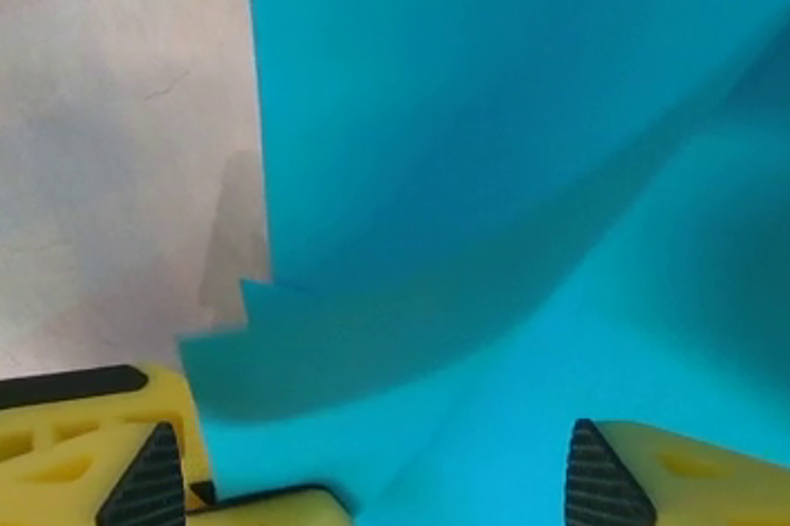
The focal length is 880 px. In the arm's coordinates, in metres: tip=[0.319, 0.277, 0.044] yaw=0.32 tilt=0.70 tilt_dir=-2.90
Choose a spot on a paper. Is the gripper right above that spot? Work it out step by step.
Paper: pixel (638, 43)
Spot straight below the gripper: (524, 328)
Error right in the image ≈ 0.011 m
Error up in the image ≈ 0.040 m
Image right, in the arm's axes = (cos(yaw), sin(yaw)) = (cos(0.32), sin(0.32)) = (0.949, 0.315)
Image up, in the arm's axes = (-sin(yaw), cos(yaw)) = (-0.315, 0.949)
Move = error right × image right + error up × image up = 0.011 × (0.949, 0.315) + 0.040 × (-0.315, 0.949) = (-0.002, 0.041) m
Goal = tip + move = (0.319, 0.277) + (-0.002, 0.041) = (0.317, 0.318) m
Length of the move = √((-0.002)² + 0.041²) = 0.041 m
Lined up (within 0.02 m)? 0.041 ≥ 0.02, so no
